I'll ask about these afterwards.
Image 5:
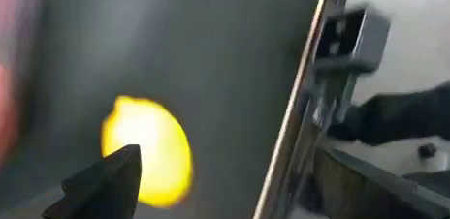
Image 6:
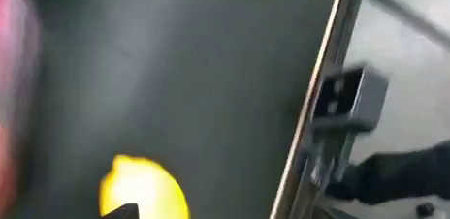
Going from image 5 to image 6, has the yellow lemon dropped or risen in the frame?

dropped

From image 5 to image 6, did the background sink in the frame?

yes

